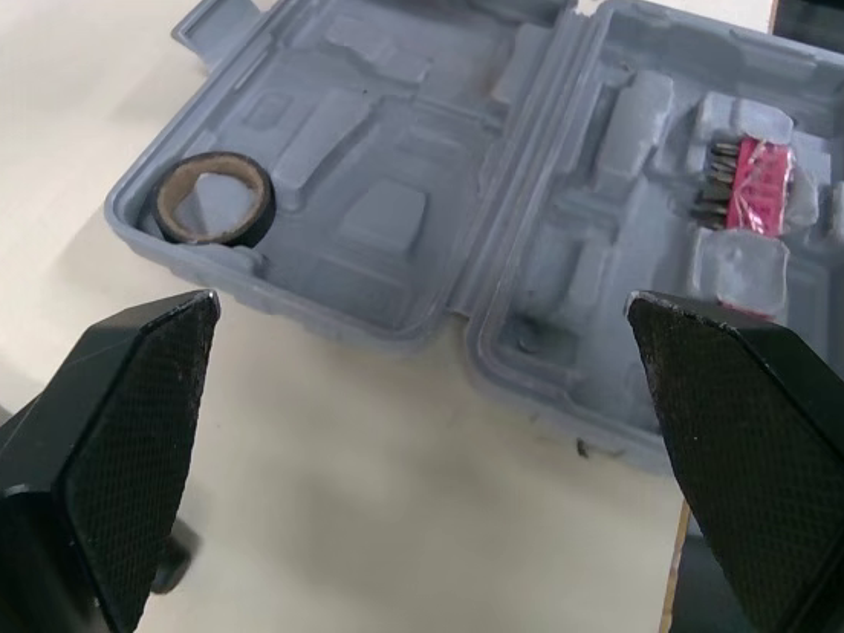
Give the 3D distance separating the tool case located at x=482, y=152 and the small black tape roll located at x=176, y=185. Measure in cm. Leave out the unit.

11.7

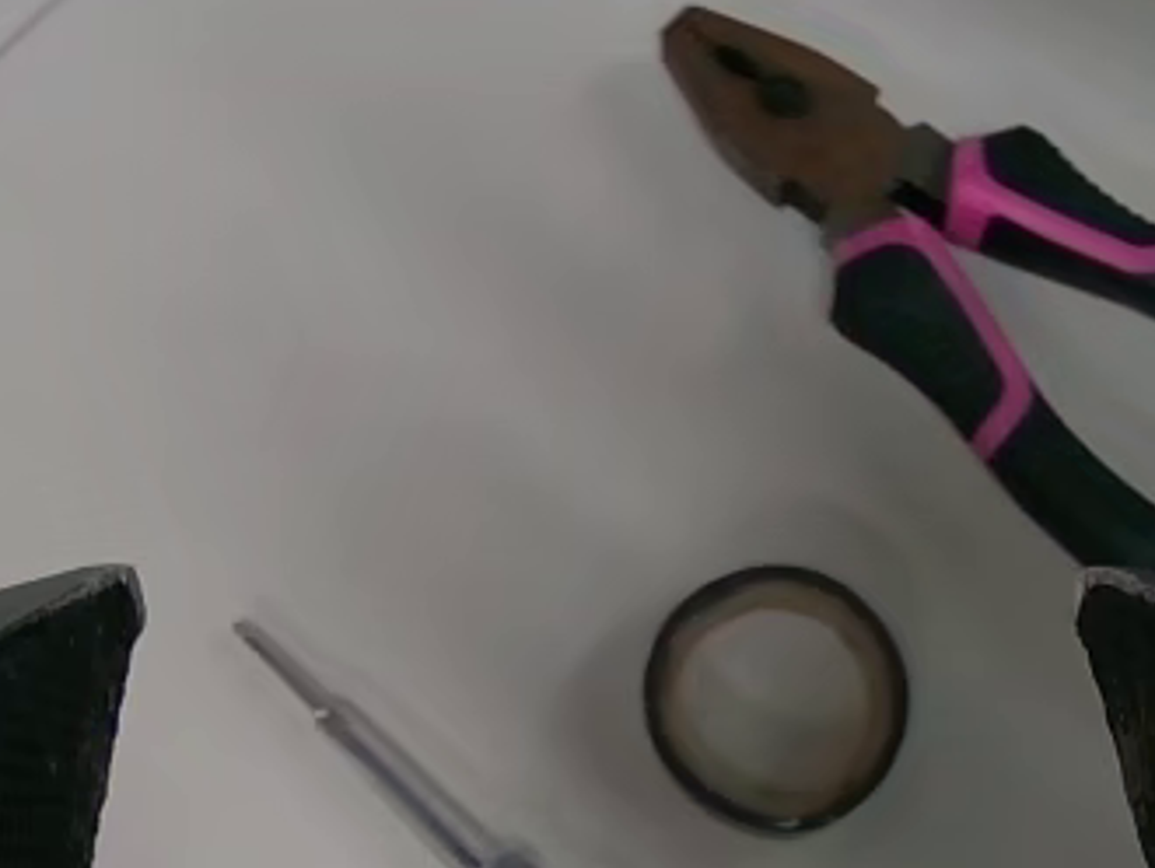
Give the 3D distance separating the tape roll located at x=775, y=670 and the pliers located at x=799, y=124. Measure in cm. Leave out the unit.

9.7

